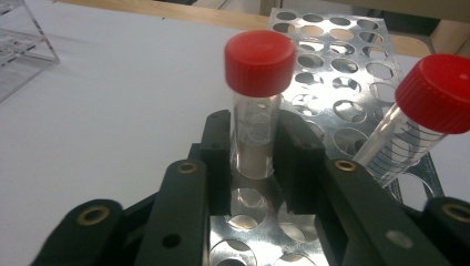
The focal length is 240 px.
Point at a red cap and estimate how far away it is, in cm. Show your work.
Position in the image: (259, 50)
Endpoints: (225, 63), (293, 63)
Apparent span = 293 - 225 = 68 px
Real span ≈ 1.7 cm
Depth = focal length * real span / apparent span = 240 * 1.7 / 68 = 6.0 cm
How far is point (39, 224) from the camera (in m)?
0.167
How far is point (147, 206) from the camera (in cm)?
7.0
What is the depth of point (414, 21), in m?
1.812
